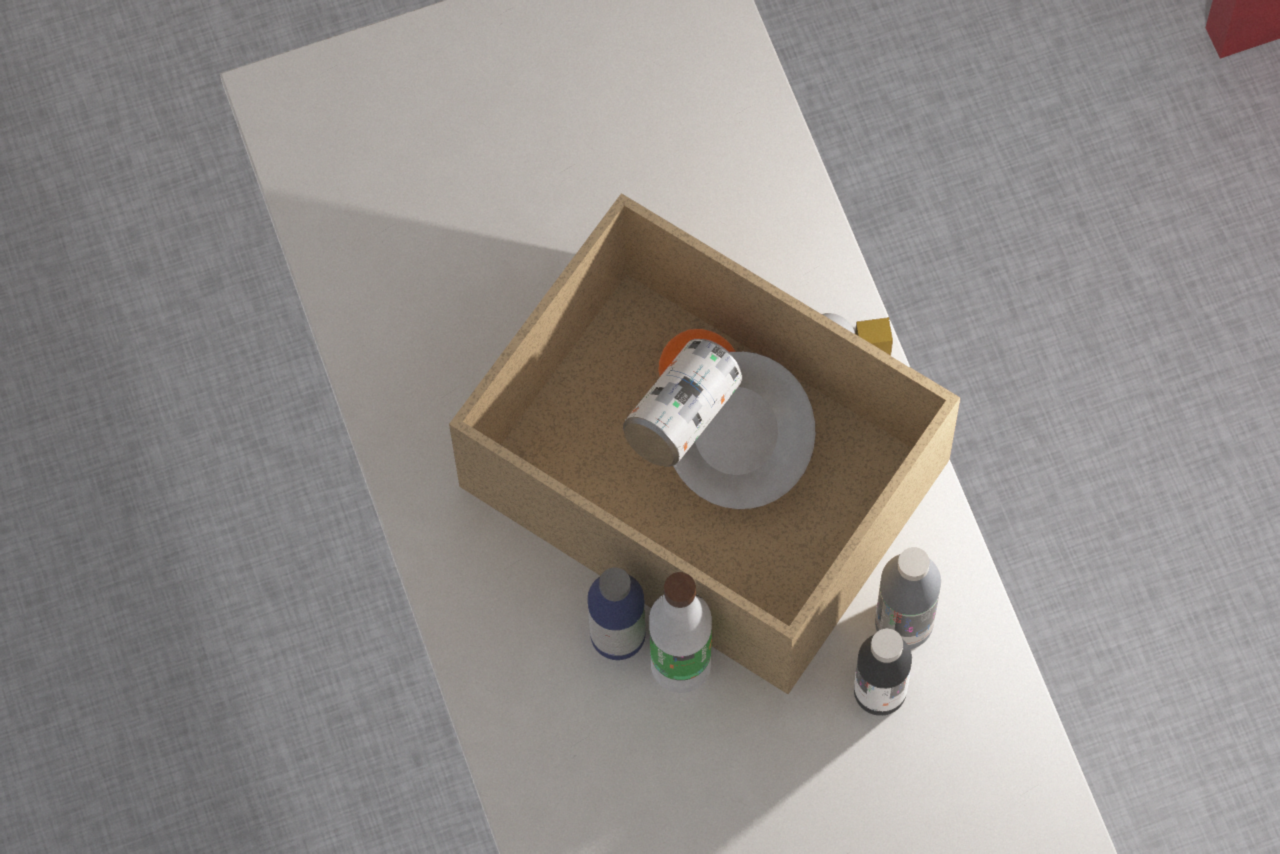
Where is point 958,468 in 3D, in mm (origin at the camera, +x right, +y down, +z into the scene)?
(397, 52, 4553)

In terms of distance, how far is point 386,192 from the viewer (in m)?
3.853

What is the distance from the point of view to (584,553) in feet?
11.999

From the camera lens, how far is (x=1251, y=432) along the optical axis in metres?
4.565

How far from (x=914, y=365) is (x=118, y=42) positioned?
3.709ft

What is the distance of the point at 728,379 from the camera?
11.831ft

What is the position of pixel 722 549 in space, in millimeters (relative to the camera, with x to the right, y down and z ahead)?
(83, 124, 3695)

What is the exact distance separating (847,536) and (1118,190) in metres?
1.151

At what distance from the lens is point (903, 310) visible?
4.634 m

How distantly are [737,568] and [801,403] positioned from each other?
7.04 inches

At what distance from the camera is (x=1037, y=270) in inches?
183.17

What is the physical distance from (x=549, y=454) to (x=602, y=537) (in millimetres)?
188

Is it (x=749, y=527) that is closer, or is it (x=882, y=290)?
(x=749, y=527)

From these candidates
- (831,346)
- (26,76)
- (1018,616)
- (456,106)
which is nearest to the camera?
(831,346)

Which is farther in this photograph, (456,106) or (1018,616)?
(1018,616)

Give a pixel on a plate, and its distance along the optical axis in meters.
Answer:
[753,439], 3.694 meters

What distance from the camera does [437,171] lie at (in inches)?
152.04

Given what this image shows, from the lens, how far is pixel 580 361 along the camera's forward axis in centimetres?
377.4
